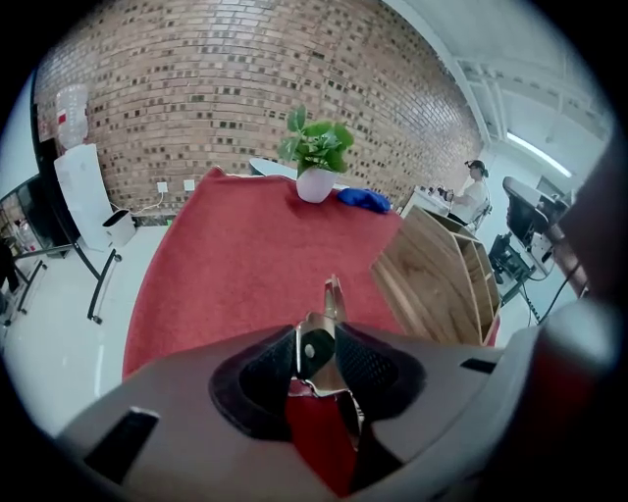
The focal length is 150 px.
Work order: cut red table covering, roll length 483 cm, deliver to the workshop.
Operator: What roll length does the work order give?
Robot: The work order gives a roll length of 483 cm.
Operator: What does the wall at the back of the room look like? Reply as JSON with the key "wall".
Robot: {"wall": "brick, in mixed tan and brown tones"}
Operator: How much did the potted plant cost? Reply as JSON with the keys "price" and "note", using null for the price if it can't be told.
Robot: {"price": null, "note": "The photo does not show what the plant cost."}
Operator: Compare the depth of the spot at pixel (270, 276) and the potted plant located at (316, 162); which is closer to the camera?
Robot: the spot at pixel (270, 276)
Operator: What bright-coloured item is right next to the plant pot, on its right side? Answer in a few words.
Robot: A crumpled blue cloth-like item
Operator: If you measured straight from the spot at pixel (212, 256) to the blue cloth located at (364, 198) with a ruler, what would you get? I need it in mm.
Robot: 457mm
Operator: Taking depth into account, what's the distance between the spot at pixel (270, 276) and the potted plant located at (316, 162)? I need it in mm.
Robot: 266mm
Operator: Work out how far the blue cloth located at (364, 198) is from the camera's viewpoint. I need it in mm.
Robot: 468mm
